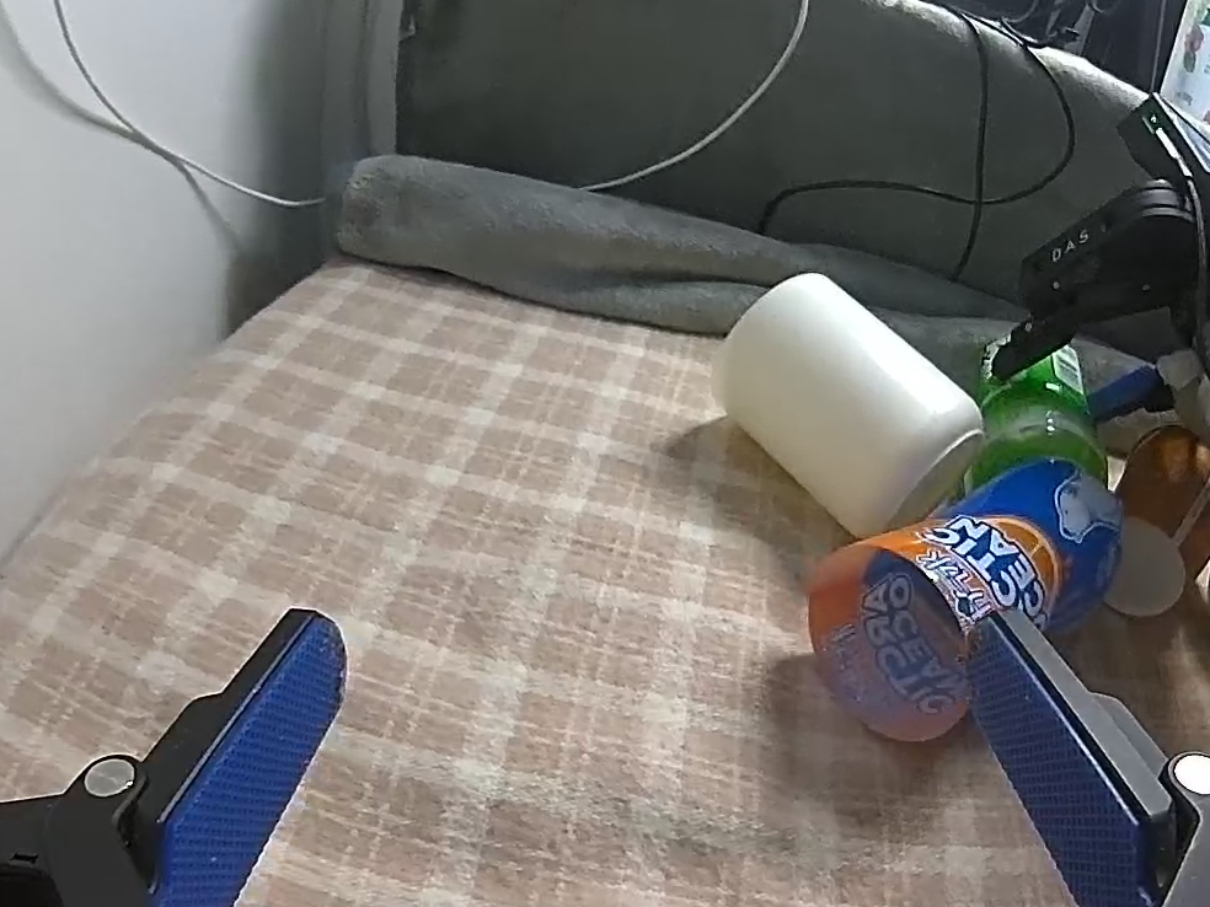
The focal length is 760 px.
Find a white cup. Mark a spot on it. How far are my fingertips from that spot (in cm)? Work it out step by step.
Where the fingertips would meet: at (655, 596), depth ≈ 13.1 cm
White cup: at (851, 409), depth ≈ 26.7 cm
Forward = object depth - fingertip depth = 26.7 - 13.1 = 13.6 cm
Right of the fingertips ≈ 7.0 cm
Down from the fingertips ≈ -3.1 cm
Distance = √(forward² + right² + down²) = √(13.6² + 7.0² + (-3.1)²) = 15.6 cm
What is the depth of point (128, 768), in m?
0.06
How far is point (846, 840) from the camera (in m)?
0.18
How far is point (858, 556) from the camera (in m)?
0.21
